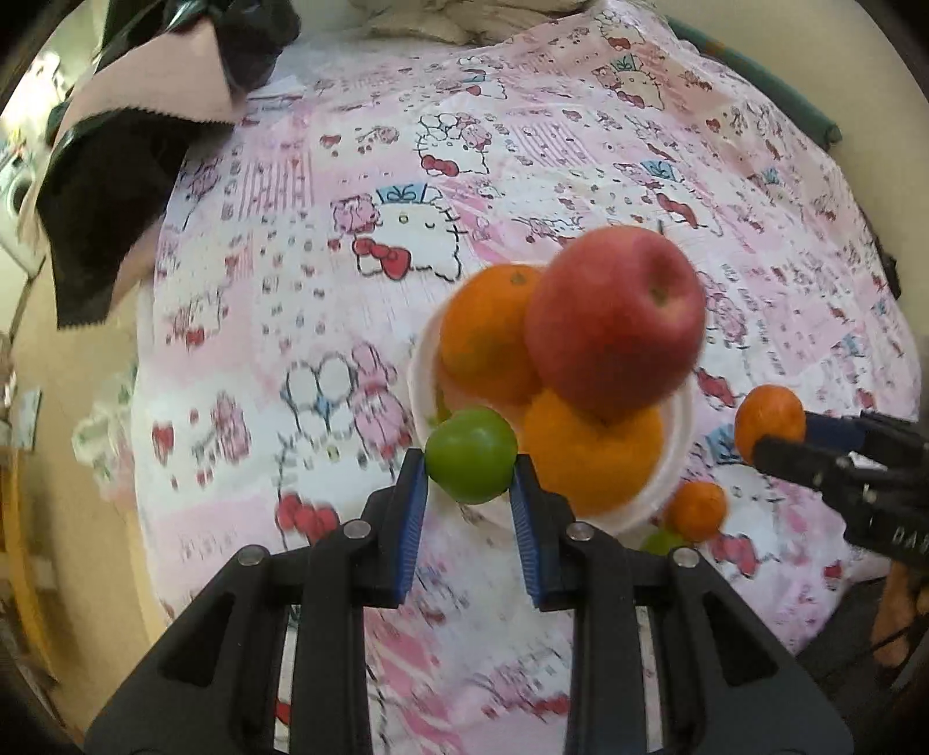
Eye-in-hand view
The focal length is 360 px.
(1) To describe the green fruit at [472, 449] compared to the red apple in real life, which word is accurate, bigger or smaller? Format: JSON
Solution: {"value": "smaller"}
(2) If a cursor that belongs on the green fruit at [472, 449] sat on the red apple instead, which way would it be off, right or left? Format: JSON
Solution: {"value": "right"}
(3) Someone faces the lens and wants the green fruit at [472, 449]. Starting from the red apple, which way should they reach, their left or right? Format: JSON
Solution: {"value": "right"}
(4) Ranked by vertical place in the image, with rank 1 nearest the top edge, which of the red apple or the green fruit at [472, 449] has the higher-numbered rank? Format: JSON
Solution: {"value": "the green fruit"}
